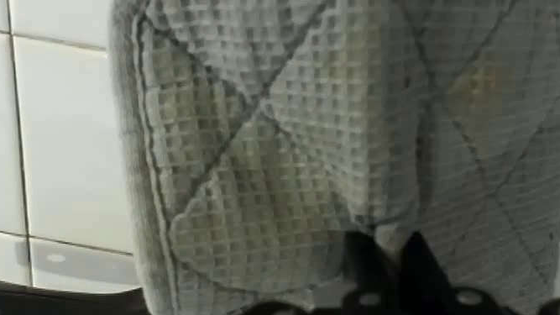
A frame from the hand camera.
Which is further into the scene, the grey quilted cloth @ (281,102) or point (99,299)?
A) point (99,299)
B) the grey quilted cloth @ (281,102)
A) point (99,299)
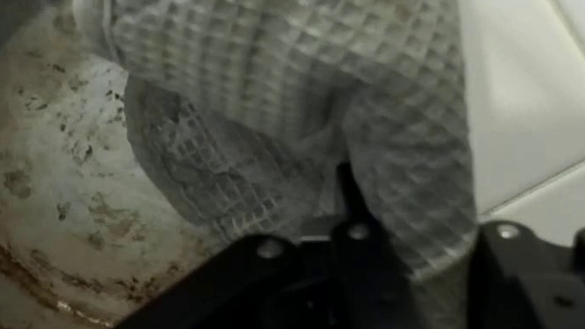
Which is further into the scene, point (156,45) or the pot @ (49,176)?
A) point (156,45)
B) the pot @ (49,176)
B) the pot @ (49,176)
